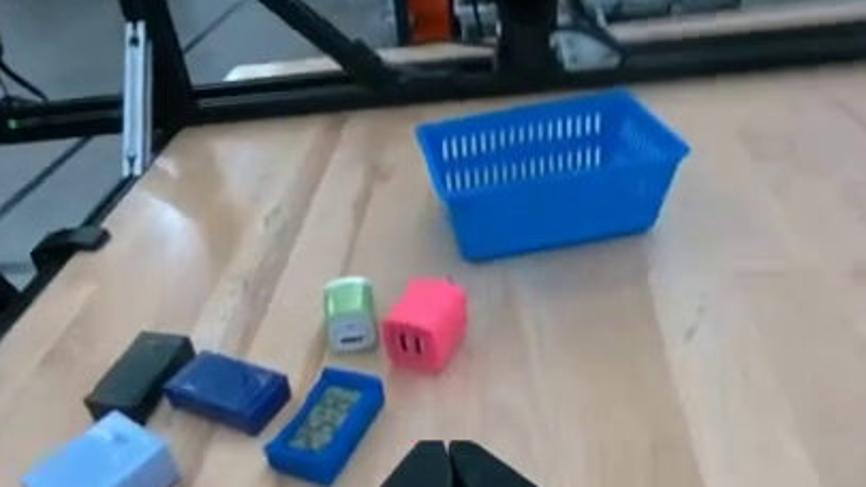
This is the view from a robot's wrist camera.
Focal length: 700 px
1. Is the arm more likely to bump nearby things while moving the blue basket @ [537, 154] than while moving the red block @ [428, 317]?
Yes
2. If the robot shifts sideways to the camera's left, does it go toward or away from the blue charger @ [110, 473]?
Toward
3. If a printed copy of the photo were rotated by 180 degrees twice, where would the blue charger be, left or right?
Left
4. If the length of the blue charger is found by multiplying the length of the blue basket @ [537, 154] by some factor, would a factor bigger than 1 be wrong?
Yes
